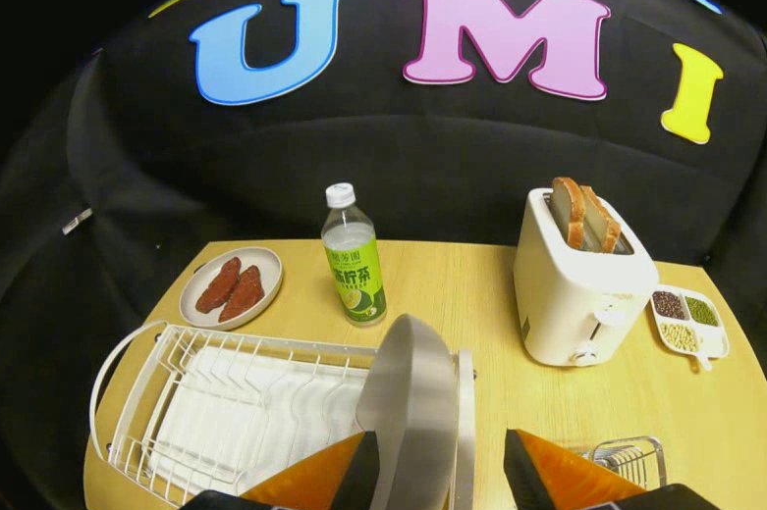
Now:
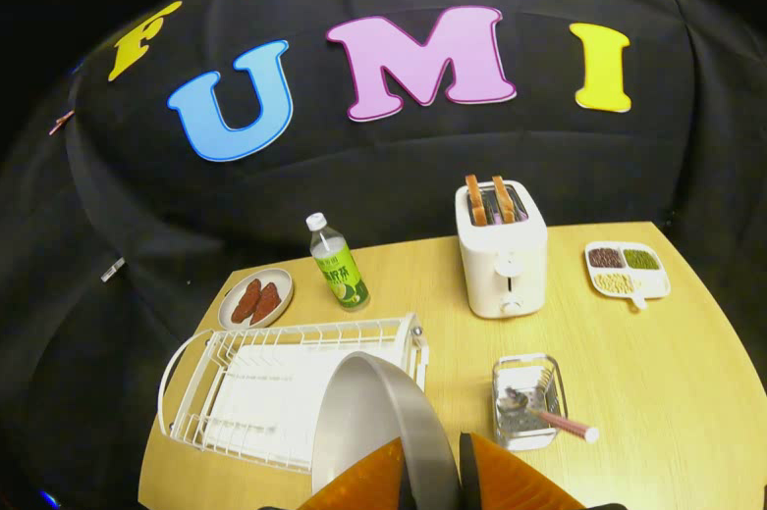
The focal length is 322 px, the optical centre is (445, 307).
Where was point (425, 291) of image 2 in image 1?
[462, 315]
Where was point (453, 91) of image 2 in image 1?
[537, 74]
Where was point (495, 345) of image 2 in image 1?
[553, 400]
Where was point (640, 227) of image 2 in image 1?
[694, 272]
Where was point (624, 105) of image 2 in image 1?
[703, 137]
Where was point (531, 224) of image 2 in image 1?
[638, 260]
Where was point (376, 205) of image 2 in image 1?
[406, 190]
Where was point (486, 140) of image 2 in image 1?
[555, 139]
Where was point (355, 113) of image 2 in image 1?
[412, 71]
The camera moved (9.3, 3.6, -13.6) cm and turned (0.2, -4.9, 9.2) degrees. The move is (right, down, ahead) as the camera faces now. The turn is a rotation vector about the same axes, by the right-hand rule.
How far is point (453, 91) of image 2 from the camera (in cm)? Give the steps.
Match in image 1: (537, 74)
Lens distortion: too large to triangulate
Estimated depth: about 49.0 cm
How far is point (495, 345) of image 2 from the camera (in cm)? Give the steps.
Match in image 1: (553, 400)
Lens distortion: too large to triangulate
Estimated depth: about 45.6 cm
